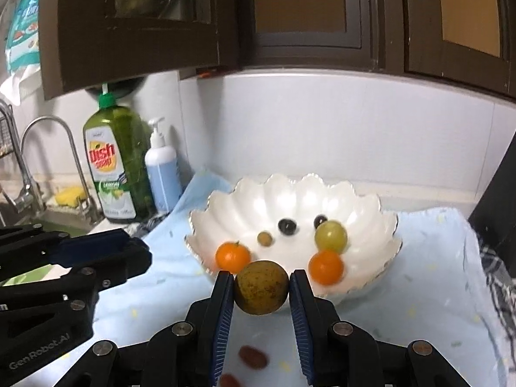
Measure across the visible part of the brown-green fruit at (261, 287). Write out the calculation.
Real size ≈ 2.5 cm
Endpoints: (261, 260), (261, 314)
Size in pixels = 314 - 260 = 54 px
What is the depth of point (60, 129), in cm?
55.2
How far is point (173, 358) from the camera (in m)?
0.061
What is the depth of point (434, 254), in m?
0.357
